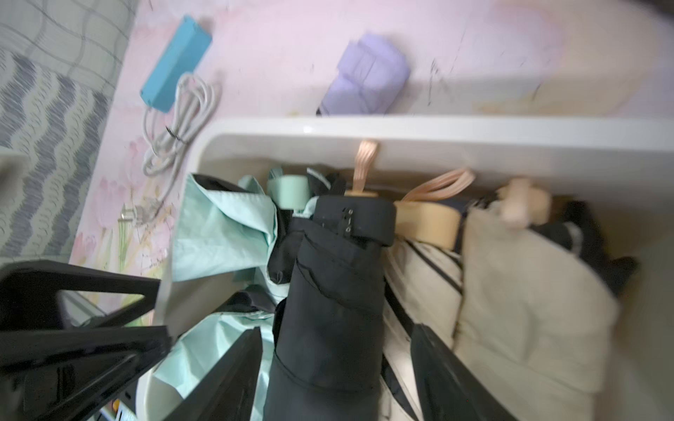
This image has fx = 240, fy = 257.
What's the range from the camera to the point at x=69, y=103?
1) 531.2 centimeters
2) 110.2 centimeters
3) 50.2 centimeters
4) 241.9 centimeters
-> 3)
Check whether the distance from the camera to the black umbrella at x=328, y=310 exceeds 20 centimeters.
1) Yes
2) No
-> 2)
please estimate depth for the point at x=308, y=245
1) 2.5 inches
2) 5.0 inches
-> 2)
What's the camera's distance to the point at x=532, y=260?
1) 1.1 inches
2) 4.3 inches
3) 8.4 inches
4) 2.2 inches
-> 2)
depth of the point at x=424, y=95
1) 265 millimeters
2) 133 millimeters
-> 1)
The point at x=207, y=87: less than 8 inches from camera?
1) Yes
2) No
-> 2)
